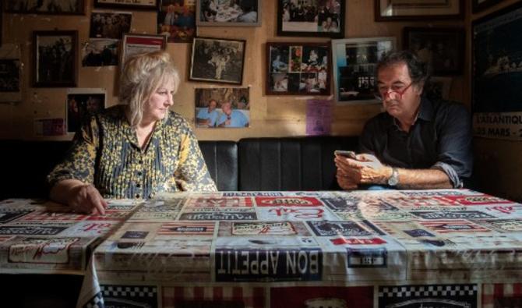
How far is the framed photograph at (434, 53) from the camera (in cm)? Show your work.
Opposite edges: (402, 46), (464, 46)
Actual size ≈ 35.7 cm
Apparent size = 464 − 402 = 62 px
Focal length ≈ 440 px
Depth = focal length × actual size / apparent size = 440 × 35.7 / 62 = 253.4 cm
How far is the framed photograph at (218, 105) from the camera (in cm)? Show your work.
Opposite edges: (194, 107), (249, 107)
Actual size ≈ 31.3 cm
Apparent size = 249 − 194 = 55 px
Depth = focal length × actual size / apparent size = 440 × 31.3 / 55 = 250.4 cm
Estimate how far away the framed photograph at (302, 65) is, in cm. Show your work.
Opposite edges: (266, 69), (331, 69)
Actual size ≈ 37.5 cm
Apparent size = 331 − 266 = 65 px
Depth = focal length × actual size / apparent size = 440 × 37.5 / 65 = 253.8 cm
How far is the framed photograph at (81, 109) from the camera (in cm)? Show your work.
Opposite edges: (73, 88), (73, 133)
Actual size ≈ 25.1 cm
Apparent size = 133 − 88 = 45 px
Depth = focal length × actual size / apparent size = 440 × 25.1 / 45 = 245.4 cm
